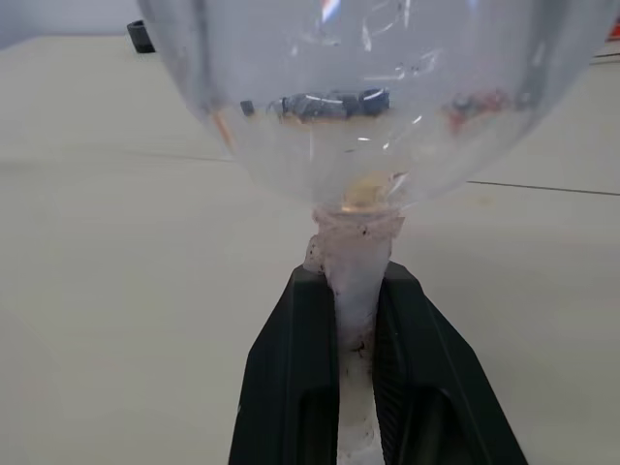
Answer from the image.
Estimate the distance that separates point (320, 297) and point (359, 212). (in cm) About 1.8 centimeters.
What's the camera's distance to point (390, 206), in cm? 7.0 centimeters or so.
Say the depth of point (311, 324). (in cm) I'd say 6.7 centimeters.
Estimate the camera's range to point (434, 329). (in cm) Point (434, 329) sits about 6.7 centimeters away.
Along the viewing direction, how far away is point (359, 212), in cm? The depth is 6.5 centimeters.
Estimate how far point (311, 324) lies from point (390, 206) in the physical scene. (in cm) approx 2.5 centimeters
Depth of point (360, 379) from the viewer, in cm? Roughly 7.9 centimeters from the viewpoint.
